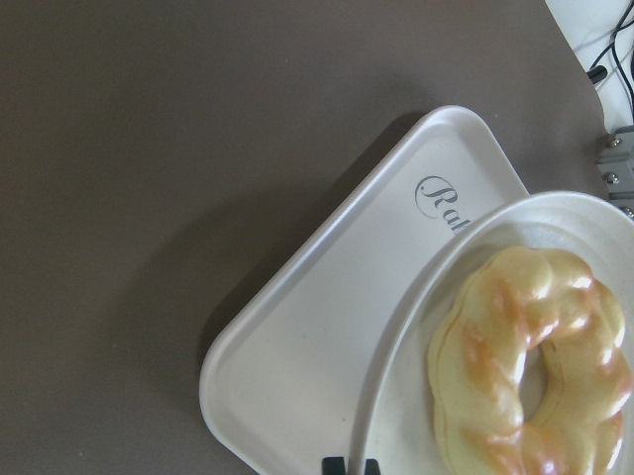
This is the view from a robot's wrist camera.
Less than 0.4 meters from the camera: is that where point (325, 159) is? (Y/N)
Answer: Y
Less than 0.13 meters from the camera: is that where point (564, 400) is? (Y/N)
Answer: N
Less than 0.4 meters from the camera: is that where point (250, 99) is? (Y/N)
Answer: Y
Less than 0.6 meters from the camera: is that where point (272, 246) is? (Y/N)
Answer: Y
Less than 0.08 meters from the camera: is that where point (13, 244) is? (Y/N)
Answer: N
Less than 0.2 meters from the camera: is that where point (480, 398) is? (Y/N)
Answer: Y
